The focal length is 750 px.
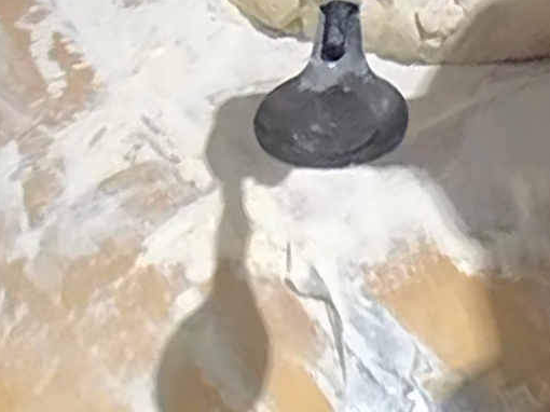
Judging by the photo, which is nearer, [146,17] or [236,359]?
[236,359]

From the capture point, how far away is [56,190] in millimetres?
364

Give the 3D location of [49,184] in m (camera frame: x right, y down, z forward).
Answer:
(-0.114, -0.010, 0.366)

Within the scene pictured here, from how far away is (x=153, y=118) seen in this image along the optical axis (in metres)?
0.405

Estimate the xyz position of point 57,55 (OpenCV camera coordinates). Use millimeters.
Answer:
(-132, -91, 436)

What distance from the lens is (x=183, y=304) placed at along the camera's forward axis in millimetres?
320

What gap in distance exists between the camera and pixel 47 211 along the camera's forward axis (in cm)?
35.5

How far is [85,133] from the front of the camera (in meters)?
0.393

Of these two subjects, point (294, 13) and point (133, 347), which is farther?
point (294, 13)

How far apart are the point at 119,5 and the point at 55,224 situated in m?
0.190

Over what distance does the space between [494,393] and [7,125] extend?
0.883 ft

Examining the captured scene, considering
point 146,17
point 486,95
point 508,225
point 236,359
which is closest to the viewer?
point 236,359

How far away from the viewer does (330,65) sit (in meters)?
0.240

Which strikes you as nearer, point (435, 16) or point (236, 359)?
point (236, 359)

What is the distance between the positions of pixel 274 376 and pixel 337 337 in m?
0.030

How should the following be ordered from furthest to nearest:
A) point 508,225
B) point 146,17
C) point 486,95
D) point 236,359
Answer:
1. point 146,17
2. point 486,95
3. point 508,225
4. point 236,359

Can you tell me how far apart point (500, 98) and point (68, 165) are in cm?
23.5

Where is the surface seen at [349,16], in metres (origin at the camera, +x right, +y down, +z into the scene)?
(0.024, -0.061, 0.238)

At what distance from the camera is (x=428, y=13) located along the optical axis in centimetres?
42.6

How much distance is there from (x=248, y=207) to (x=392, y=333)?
8.8 cm

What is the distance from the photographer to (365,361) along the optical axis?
0.303 meters

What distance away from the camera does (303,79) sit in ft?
0.769

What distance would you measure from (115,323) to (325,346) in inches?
3.36
